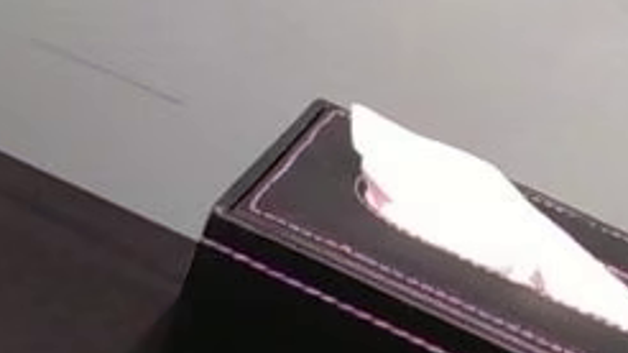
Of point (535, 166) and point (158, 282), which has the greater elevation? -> point (535, 166)
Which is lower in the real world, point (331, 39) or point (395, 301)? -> point (331, 39)
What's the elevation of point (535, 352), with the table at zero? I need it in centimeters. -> 9.6 cm
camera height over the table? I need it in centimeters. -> 22.3 cm
